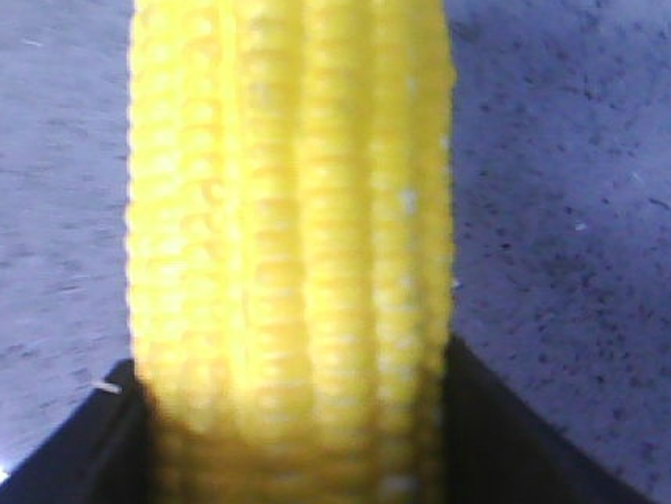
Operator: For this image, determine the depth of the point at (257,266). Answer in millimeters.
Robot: 97 mm.
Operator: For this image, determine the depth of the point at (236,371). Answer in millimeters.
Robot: 98 mm.
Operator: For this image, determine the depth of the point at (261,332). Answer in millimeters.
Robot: 97 mm.
